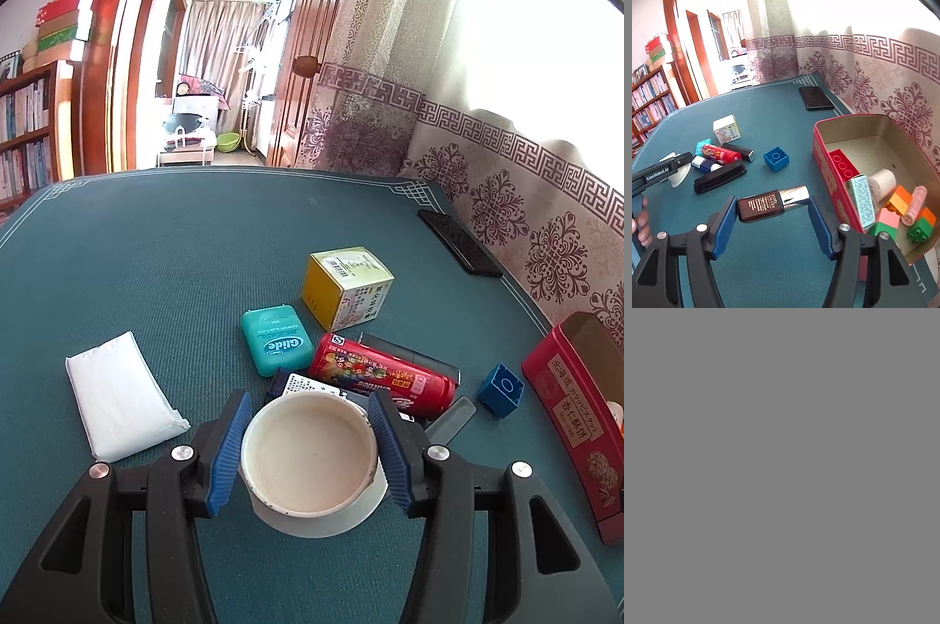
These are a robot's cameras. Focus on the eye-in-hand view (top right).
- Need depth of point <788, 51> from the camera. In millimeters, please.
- That's 495 millimeters.
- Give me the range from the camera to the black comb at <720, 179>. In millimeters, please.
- Roughly 224 millimeters from the viewpoint.
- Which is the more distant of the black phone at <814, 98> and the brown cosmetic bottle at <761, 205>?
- The black phone is the farther one.
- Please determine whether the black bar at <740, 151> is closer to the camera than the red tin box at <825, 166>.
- no
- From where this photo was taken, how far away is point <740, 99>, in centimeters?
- Estimated at 49.0 centimeters.
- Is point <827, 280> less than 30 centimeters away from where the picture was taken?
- yes
